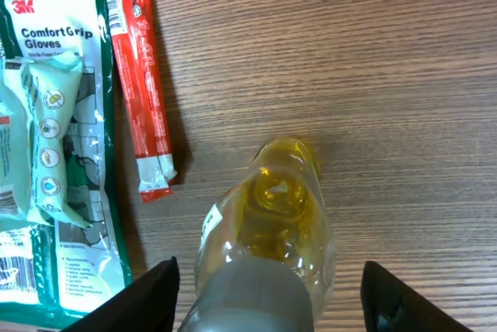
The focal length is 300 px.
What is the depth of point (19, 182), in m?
0.20
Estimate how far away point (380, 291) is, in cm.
7.8
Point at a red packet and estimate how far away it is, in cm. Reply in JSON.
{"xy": [142, 60], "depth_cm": 19.8}
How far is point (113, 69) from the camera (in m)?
0.21
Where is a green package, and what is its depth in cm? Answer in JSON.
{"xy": [54, 266], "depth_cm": 24.3}
